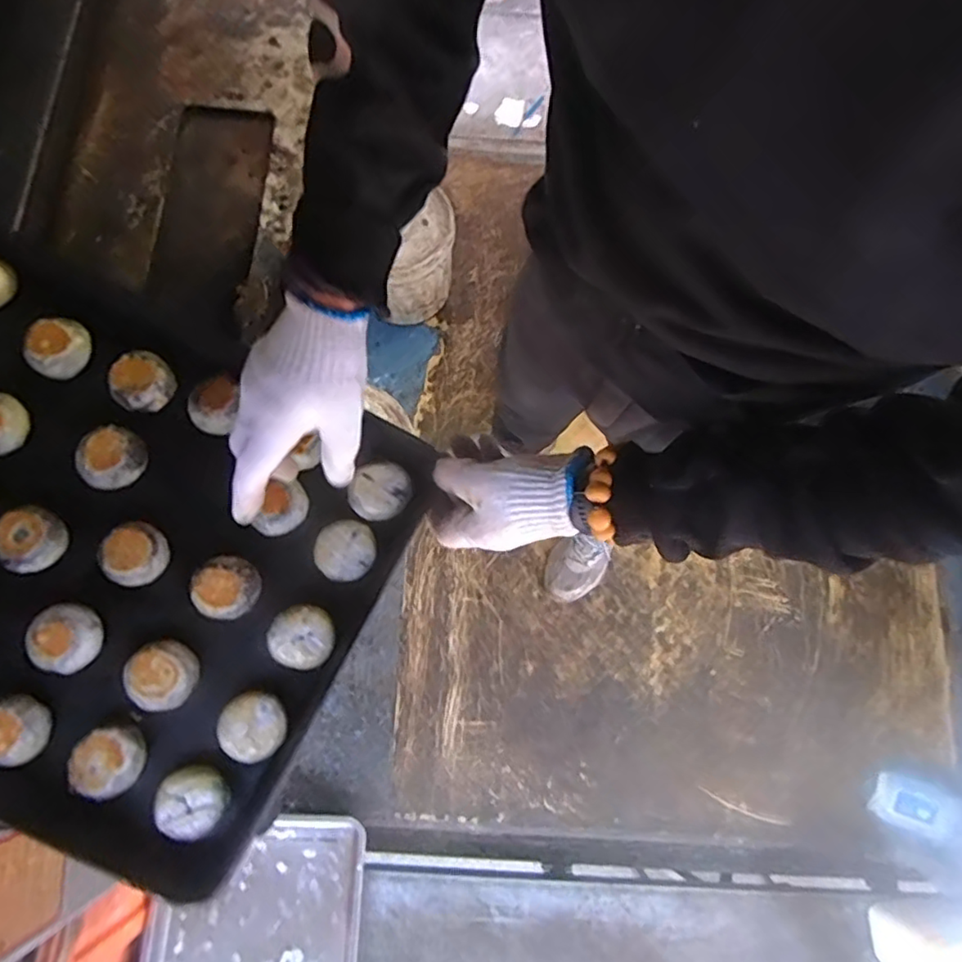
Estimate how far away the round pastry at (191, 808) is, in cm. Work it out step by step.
Endpoints: (192, 765), (192, 842)
Actual size ≈ 6.1 cm
Size in pixels = 842 - 765 = 77 px
Focal length ≈ 610 px
Depth = focal length * actual size / size in pixels = 610 * 6.1 / 77 = 48.3 cm
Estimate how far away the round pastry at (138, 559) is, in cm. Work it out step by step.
Endpoints: (97, 554), (170, 554)
Actual size ≈ 6.2 cm
Size in pixels = 170 - 97 = 73 px
Depth = focal length * actual size / size in pixels = 610 * 6.2 / 73 = 51.8 cm
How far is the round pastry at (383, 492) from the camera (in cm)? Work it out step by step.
Endpoints: (347, 492), (412, 492)
Actual size ≈ 5.8 cm
Size in pixels = 412 - 347 = 65 px
Depth = focal length * actual size / size in pixels = 610 * 5.8 / 65 = 54.4 cm
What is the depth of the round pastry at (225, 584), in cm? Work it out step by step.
Endpoints: (189, 588), (261, 588)
Actual size ≈ 6.2 cm
Size in pixels = 261 - 189 = 72 px
Depth = focal length * actual size / size in pixels = 610 * 6.2 / 72 = 52.5 cm
